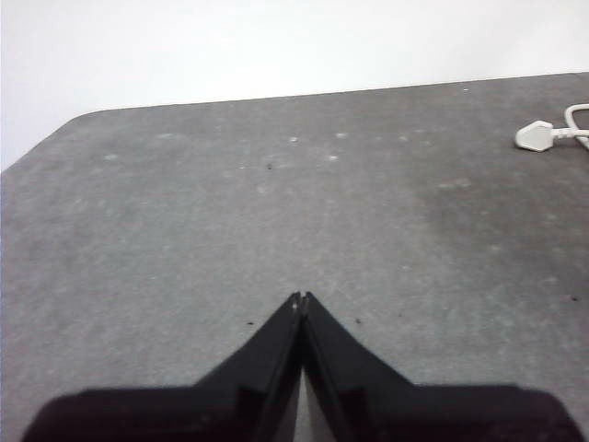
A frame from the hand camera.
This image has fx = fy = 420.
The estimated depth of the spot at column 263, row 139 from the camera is 0.55 metres.
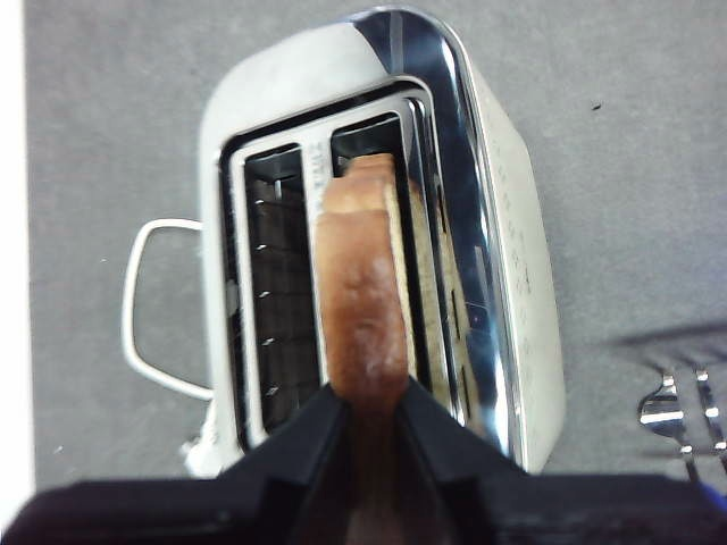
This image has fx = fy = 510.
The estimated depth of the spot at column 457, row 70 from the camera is 0.22 metres.
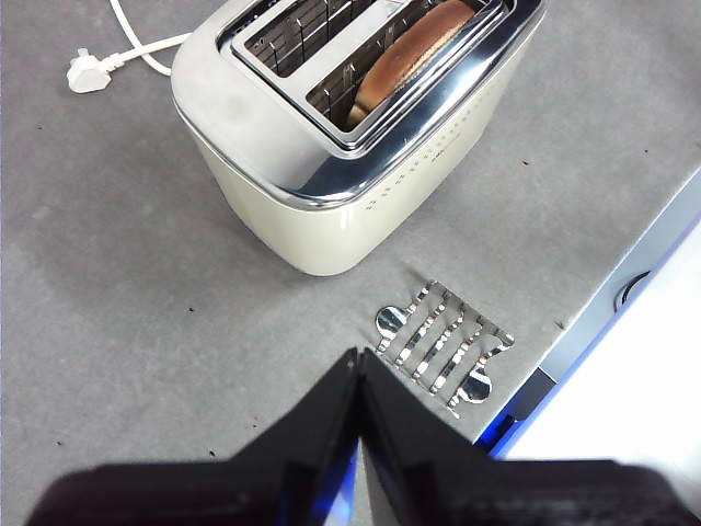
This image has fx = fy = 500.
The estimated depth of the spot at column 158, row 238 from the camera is 0.46 metres.
